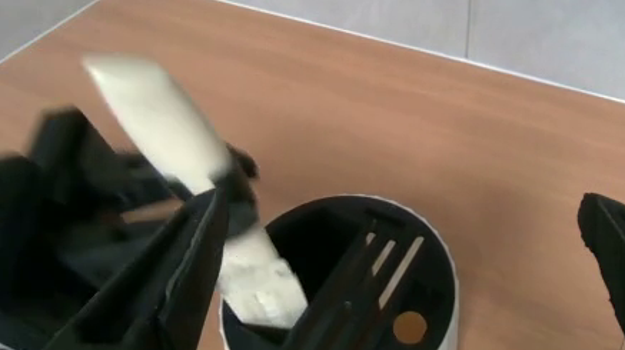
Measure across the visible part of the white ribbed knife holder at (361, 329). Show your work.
Real size ≈ 13.7 cm
Endpoints: (222, 329), (456, 329)
Size in the image = 456 - 222 = 234 px
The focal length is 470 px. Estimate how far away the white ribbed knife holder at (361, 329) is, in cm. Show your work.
Distance from the camera = focal length * real size / size in the image = 470 * 13.7 / 234 = 27.5 cm
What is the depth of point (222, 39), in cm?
87.1
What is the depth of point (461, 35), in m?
0.707
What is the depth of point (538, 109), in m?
0.659
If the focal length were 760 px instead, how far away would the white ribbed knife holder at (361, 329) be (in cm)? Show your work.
Distance from the camera = focal length * real size / size in the image = 760 * 13.7 / 234 = 44.5 cm
